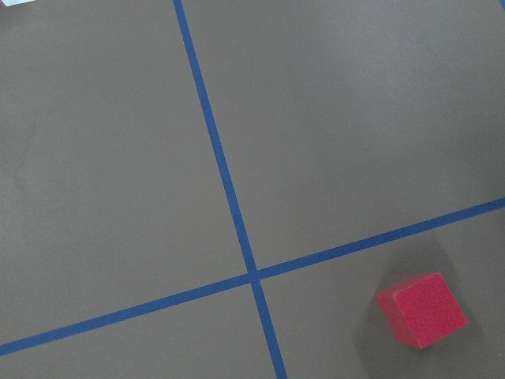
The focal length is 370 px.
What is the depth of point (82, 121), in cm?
42.0
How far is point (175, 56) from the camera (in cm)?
44.1
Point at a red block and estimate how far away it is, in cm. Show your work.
Pixel: (420, 307)
Edge pixels: (390, 326), (451, 293)
Apparent size = √((451 − 390)² + (326 − 293)²) = 69 px
Physical size ≈ 6.5 cm
Depth = focal length × physical size ÷ apparent size = 370 × 6.5 ÷ 69 = 34.9 cm
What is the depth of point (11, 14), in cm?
45.7
